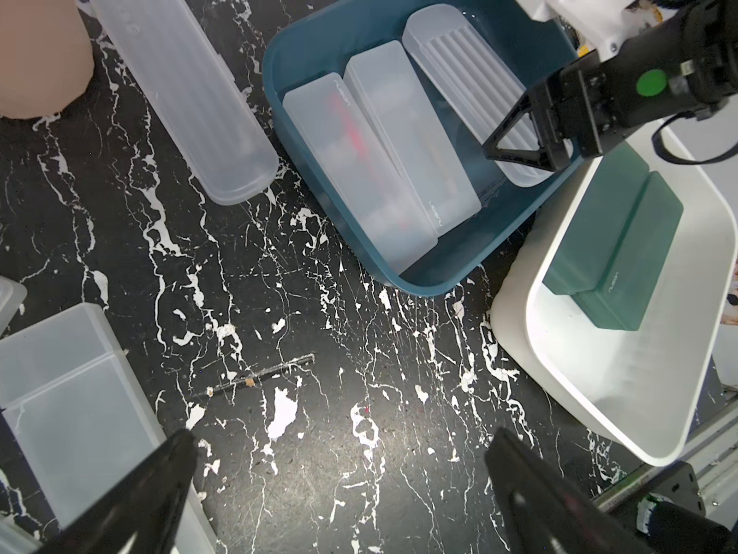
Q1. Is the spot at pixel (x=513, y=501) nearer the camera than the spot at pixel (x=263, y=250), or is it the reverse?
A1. spot at pixel (x=513, y=501)

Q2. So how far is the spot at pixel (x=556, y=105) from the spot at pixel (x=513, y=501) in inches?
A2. 9.8

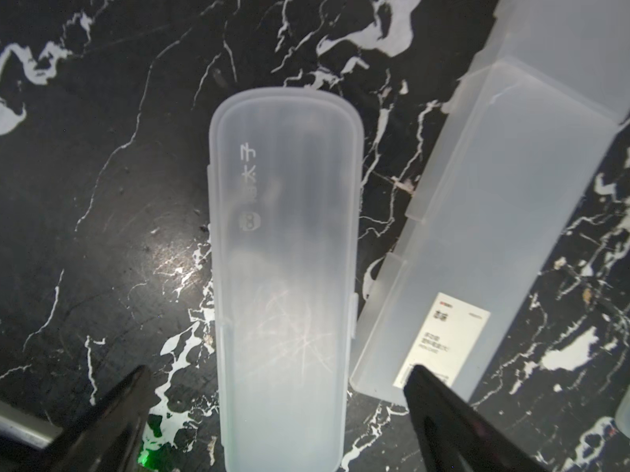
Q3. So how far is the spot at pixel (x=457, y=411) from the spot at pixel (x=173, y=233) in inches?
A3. 5.4

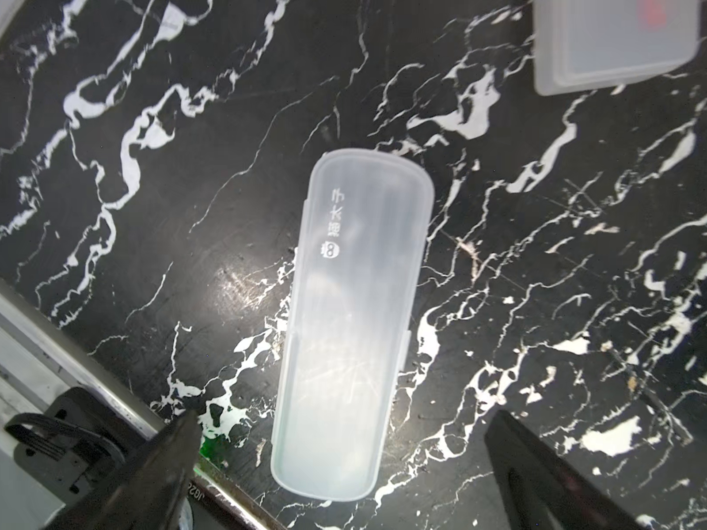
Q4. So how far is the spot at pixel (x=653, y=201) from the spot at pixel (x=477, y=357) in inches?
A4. 5.6

